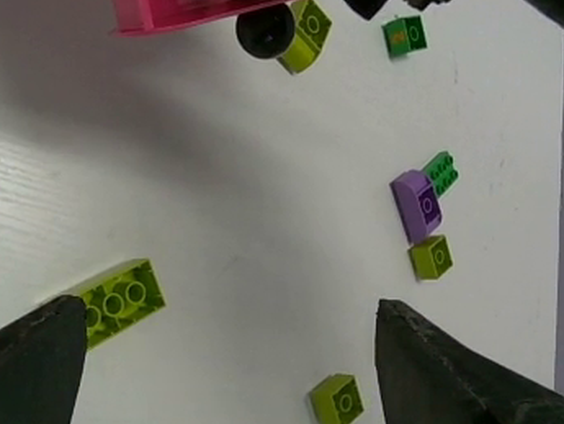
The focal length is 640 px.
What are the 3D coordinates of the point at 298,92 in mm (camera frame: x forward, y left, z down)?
(516, -12, -94)

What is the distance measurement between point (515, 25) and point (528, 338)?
38.3 cm

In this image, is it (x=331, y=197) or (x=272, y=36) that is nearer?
(x=272, y=36)

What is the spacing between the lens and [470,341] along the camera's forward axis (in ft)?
2.201

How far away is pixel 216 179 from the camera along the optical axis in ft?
1.469

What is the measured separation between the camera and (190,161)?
43.2 centimetres

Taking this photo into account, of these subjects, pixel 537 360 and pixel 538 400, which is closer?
pixel 538 400

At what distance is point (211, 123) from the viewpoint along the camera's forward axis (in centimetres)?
44.9

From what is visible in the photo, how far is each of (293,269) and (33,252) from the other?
0.678 feet

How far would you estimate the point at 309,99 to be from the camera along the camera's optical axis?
1.722 feet

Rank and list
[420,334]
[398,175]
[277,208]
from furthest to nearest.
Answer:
[398,175]
[277,208]
[420,334]

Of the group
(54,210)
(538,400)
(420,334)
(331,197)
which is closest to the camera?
(538,400)

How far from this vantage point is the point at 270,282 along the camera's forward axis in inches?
18.73

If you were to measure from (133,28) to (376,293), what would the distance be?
0.366m

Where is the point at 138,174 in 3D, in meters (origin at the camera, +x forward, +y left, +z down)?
(0.402, 0.091, -0.024)

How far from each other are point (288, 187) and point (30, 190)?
0.207 m

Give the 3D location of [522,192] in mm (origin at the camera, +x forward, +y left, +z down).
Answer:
(787, -289, -23)

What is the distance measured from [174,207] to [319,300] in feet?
0.508

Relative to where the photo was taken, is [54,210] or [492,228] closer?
[54,210]

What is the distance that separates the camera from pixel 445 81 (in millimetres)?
679

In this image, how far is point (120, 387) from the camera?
1.243 feet

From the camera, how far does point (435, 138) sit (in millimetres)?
656
